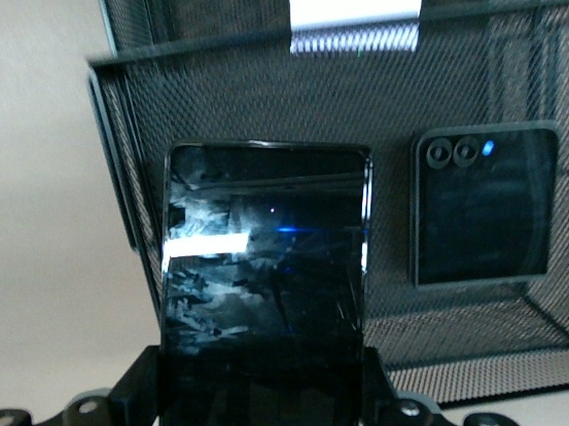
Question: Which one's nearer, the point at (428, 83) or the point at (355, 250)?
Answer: The point at (355, 250).

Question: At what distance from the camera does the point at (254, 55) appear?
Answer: ~180 mm.

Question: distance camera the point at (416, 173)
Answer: ~195 mm.

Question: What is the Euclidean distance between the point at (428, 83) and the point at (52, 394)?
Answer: ~427 mm.

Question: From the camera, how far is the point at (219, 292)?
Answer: ~139 mm.

